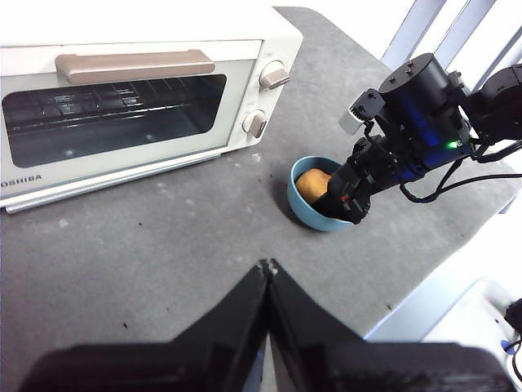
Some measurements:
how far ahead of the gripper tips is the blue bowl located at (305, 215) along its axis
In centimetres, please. Something like 35.2 centimetres.
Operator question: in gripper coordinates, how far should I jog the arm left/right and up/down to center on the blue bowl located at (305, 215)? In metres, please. You'd move 0.051 metres to the right and 0.127 metres down.
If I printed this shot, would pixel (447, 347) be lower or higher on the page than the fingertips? In the shot, pixel (447, 347) appears lower than the fingertips.
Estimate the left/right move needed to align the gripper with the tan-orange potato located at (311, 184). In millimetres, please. From here, 61 millimetres to the right.
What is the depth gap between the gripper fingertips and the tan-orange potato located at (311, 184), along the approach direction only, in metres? Close to 0.378 metres.
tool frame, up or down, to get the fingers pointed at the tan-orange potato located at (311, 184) Move the gripper down.
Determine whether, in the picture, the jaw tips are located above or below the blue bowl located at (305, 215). The jaw tips appear below the blue bowl located at (305, 215) in the picture.
